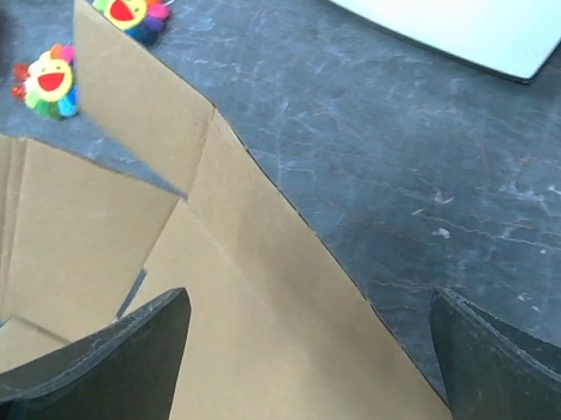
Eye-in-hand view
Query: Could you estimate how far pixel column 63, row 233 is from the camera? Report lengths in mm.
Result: 227
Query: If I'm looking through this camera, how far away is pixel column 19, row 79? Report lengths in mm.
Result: 486
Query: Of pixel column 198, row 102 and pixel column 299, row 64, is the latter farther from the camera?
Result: yes
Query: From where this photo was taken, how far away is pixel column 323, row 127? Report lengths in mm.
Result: 362
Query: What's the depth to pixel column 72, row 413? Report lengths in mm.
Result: 81
